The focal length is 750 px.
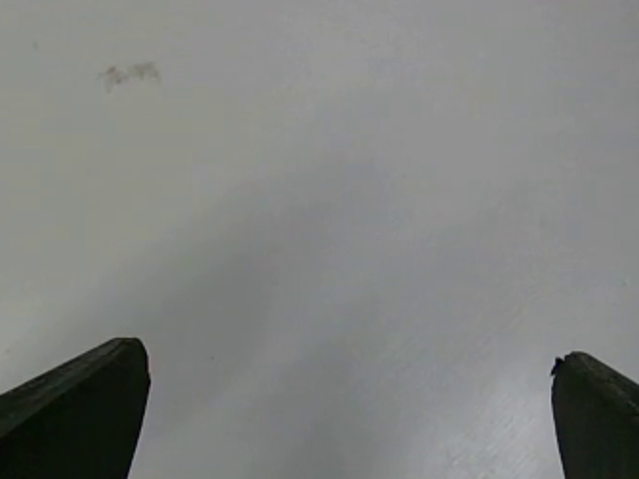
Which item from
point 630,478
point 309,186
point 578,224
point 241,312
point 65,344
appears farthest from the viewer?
point 578,224

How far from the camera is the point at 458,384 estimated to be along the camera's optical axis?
0.378 metres

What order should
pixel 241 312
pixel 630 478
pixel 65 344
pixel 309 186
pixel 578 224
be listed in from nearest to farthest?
1. pixel 630 478
2. pixel 65 344
3. pixel 241 312
4. pixel 309 186
5. pixel 578 224

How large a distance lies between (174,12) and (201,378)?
0.580 ft

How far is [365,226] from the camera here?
0.381 metres

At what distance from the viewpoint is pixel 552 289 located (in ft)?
1.336

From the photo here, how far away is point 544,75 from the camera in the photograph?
43.7cm

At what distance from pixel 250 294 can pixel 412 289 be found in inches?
3.30

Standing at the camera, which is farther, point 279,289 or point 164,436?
point 279,289

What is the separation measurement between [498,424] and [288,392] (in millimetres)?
114

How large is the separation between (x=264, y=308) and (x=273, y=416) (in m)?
0.051

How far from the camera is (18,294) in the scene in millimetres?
325

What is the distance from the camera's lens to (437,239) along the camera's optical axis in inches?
15.43

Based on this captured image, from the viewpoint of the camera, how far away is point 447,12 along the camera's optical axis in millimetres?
424

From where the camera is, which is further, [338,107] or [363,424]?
[338,107]

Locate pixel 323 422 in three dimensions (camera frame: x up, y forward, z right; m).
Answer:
(-0.087, 0.352, 0.002)

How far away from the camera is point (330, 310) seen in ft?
1.199

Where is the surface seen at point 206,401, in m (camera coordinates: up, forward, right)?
(-0.073, 0.338, -0.050)

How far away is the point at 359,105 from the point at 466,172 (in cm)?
6.9

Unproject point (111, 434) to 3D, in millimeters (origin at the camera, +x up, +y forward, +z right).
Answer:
(-34, 133, -37)

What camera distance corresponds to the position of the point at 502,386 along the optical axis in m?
0.385

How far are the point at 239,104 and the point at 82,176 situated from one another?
0.082m
